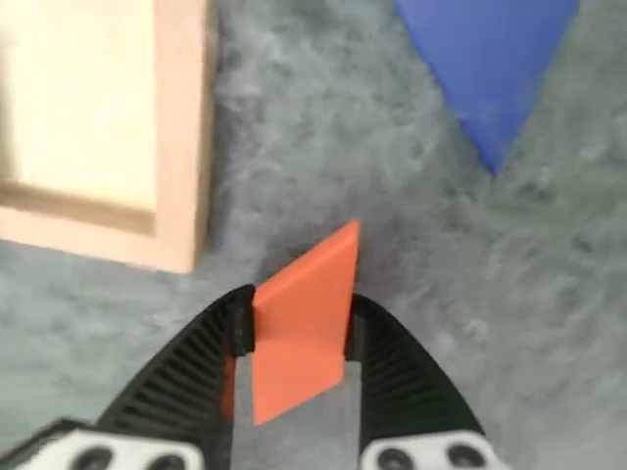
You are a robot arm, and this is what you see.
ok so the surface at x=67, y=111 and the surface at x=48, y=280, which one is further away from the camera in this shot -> surface at x=48, y=280
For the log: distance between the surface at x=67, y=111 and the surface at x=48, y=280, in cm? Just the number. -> 5.2
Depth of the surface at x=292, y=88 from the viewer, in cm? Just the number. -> 9.3
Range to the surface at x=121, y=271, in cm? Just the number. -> 12.1
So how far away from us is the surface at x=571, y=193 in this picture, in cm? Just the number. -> 10.0
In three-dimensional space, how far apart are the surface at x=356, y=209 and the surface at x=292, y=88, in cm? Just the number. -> 3.1
